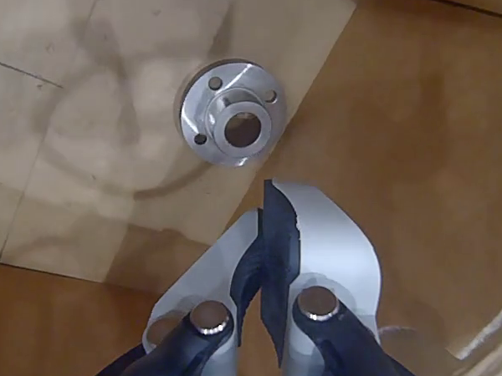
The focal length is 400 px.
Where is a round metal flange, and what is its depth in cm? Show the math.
Pixel: (233, 108)
Opposite edges: (194, 150), (269, 74)
Apparent size = √((269 − 194)² + (150 − 74)²) = 107 px
Physical size ≈ 5.4 cm
Depth = focal length × physical size / apparent size = 400 × 5.4 / 107 = 20.2 cm
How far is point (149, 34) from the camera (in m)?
0.180
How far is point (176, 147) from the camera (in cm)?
21.4
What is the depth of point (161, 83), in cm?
19.4
